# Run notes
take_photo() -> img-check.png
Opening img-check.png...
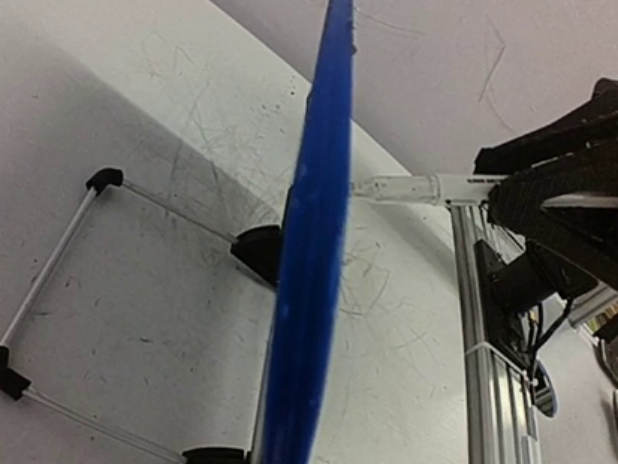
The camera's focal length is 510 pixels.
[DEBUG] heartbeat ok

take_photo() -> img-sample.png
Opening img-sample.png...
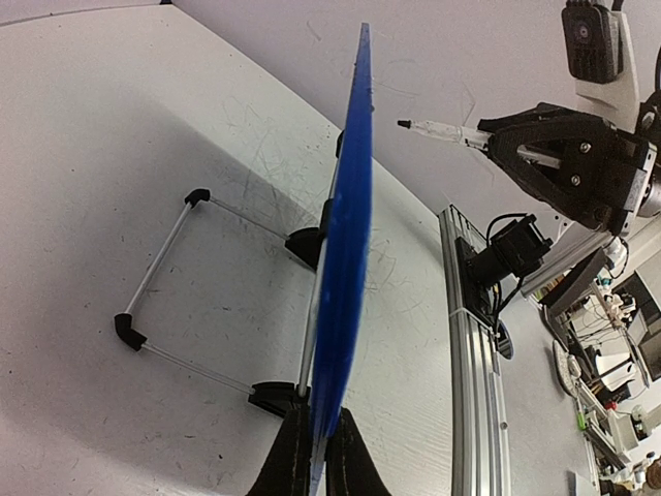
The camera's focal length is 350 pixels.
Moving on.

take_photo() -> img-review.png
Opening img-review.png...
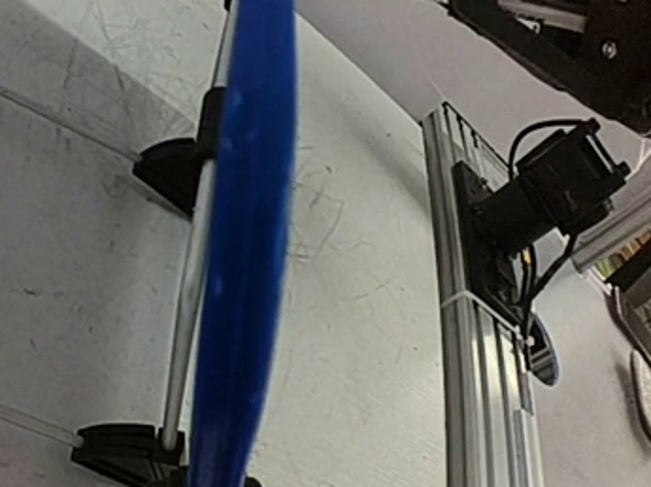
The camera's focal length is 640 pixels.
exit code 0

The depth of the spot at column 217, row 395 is 0.061 m.
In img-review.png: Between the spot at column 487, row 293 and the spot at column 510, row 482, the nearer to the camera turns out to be the spot at column 510, row 482.
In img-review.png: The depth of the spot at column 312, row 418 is 0.335 m.
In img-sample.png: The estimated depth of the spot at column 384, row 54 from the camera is 0.573 m.
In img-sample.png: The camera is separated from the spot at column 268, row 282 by 0.304 m.
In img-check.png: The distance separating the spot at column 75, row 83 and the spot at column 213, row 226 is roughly 0.151 m.
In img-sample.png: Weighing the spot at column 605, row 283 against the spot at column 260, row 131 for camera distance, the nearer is the spot at column 260, row 131.
